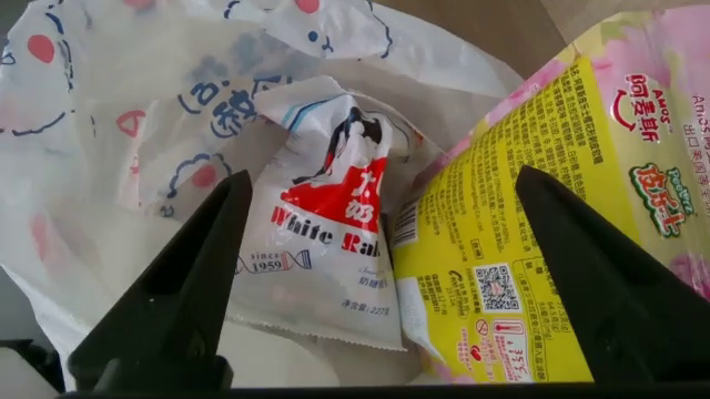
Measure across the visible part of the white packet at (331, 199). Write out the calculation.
Real size ≈ 14.6 cm
Opposite edges: (311, 333), (348, 94)
Size in the image = √((348 − 311)² + (333 − 94)²) = 242 px
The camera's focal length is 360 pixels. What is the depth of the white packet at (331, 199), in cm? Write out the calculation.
Distance from the camera = focal length × real size ÷ size in the image = 360 × 14.6 ÷ 242 = 21.7 cm
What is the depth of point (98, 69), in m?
0.16
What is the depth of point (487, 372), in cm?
18.0
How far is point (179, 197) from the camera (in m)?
0.23
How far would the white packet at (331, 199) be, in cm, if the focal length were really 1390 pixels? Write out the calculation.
Distance from the camera = focal length × real size ÷ size in the image = 1390 × 14.6 ÷ 242 = 83.9 cm
